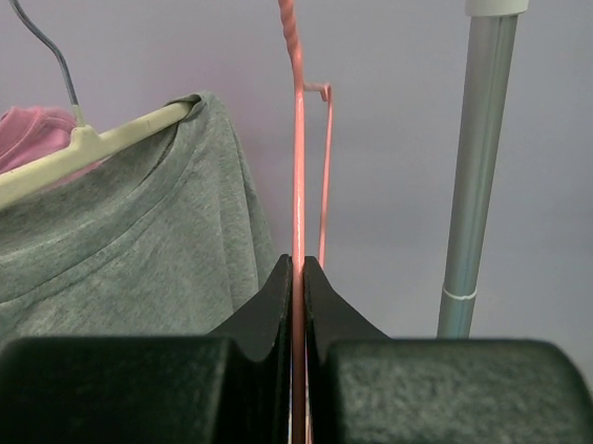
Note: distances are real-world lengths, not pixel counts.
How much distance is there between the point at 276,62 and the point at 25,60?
29.0 cm

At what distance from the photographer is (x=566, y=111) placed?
36.3 cm

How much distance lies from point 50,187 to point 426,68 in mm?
326

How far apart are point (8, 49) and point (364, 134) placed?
405 millimetres

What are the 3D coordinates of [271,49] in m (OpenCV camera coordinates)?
(-0.024, -0.168, 0.396)

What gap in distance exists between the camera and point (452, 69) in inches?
14.56

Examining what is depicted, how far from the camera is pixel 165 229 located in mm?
254

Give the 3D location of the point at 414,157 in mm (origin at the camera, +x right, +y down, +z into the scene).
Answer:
(122, -67, 421)

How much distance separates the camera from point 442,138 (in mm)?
403

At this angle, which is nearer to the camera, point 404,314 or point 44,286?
point 44,286

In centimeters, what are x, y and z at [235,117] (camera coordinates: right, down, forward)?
(-6.5, -11.3, 43.9)

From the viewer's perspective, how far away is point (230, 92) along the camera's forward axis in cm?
42.7

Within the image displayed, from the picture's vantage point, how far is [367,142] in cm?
42.3

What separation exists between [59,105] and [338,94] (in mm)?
329

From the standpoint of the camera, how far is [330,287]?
0.112 metres

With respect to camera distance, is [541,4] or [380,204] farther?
[380,204]

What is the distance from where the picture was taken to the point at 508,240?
44.3 cm

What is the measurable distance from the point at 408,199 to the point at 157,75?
301mm

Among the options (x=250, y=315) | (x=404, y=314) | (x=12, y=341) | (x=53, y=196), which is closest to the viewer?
(x=250, y=315)

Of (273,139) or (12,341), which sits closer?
(12,341)

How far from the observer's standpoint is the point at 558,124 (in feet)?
1.214

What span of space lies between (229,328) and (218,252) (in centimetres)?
24.2

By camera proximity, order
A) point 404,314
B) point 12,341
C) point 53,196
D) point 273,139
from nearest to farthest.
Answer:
point 12,341, point 53,196, point 273,139, point 404,314
